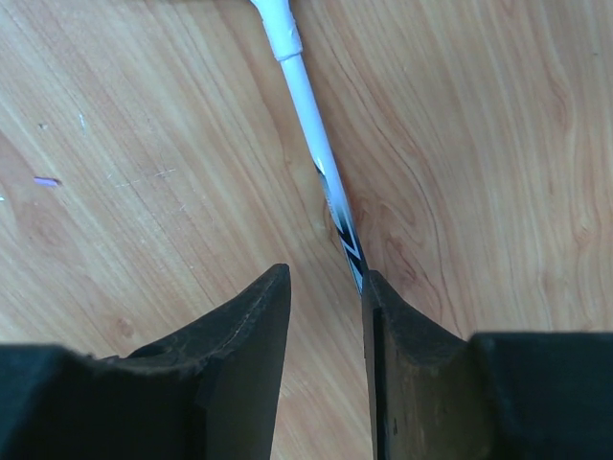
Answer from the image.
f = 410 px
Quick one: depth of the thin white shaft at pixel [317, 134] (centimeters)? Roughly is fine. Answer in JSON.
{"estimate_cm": 14}
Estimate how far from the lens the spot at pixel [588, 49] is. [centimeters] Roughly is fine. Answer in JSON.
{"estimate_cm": 14}
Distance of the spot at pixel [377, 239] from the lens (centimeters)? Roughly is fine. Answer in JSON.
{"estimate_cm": 16}
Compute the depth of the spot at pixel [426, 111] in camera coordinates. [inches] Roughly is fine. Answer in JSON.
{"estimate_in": 6}
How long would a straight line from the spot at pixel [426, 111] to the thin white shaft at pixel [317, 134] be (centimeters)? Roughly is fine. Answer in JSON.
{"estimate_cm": 4}
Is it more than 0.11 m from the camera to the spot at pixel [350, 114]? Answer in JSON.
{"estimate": true}
